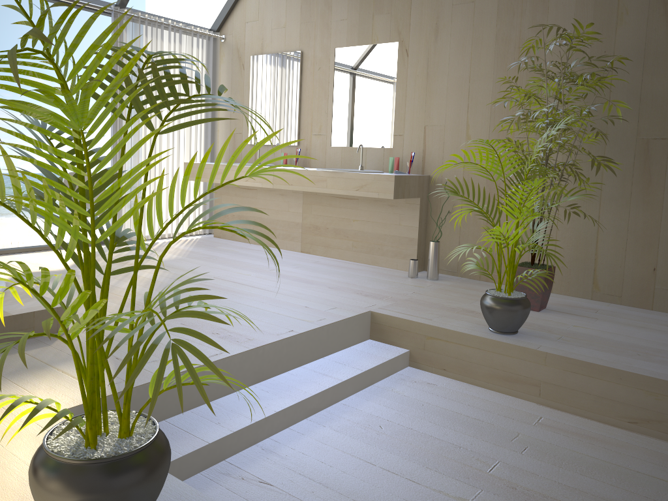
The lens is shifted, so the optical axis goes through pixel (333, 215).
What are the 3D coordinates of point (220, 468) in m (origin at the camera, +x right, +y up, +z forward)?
(-0.41, -0.92, 2.10)

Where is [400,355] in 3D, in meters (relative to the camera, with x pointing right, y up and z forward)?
(0.36, -0.76, 3.15)

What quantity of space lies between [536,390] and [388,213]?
7.08 feet

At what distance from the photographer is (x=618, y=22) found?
3.72 m

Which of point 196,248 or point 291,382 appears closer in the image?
point 291,382

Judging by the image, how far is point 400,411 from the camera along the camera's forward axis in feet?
8.69

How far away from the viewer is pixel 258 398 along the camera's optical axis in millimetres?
2503

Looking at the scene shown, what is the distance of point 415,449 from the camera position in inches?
90.9

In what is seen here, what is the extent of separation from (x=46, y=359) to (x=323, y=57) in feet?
11.9

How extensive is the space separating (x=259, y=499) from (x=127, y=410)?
0.85 metres

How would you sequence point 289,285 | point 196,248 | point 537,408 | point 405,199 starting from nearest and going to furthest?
point 537,408 < point 289,285 < point 405,199 < point 196,248

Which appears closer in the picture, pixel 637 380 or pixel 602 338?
pixel 637 380

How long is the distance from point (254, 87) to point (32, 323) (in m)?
3.60

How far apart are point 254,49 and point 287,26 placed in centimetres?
47

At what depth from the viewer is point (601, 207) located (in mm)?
3842

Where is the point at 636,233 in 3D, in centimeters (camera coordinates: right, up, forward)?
(195, -12, 372)

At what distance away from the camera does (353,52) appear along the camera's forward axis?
500 cm

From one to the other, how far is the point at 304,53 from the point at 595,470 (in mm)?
4175

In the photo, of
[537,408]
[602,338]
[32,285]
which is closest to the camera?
[32,285]

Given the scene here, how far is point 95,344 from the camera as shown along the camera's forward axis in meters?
1.31

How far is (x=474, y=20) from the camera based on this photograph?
170 inches

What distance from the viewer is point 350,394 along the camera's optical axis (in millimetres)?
2796

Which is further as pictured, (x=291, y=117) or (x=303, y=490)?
(x=291, y=117)
